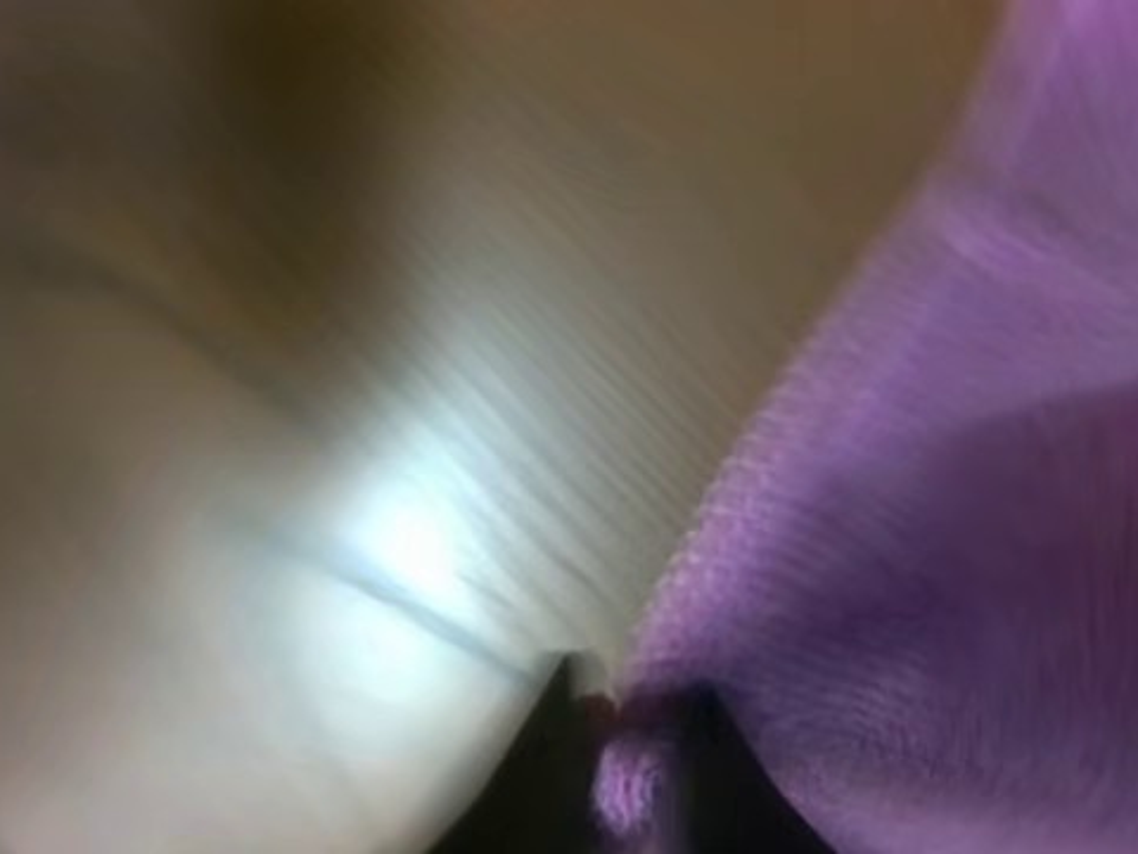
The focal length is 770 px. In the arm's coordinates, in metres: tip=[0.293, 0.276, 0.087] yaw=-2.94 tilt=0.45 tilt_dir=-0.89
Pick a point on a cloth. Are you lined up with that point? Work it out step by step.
Cloth: at (1015, 603)
Going straight down, the gripper lands at: (702, 558)
Offset right in the picture ~ 0.066 m
Offset up in the picture ~ -0.004 m
Picture right, in the arm's axes = (cos(yaw), sin(yaw)) = (cos(-2.94), sin(-2.94)) = (-0.980, -0.200)
Picture up, in the arm's axes = (-sin(yaw), cos(yaw)) = (0.200, -0.980)
Move = offset right * picture right + offset up * picture up = 0.066 * (-0.980, -0.200) + (-0.004) * (0.200, -0.980) = (-0.065, -0.009) m
Goal = tip + move = (0.293, 0.276) + (-0.065, -0.009) = (0.228, 0.267) m
Distance to move = sqrt((-0.065)**2 + (-0.009)**2) = 0.066 m
Lined up (within 0.02 m)? 0.066 >= 0.02, so no
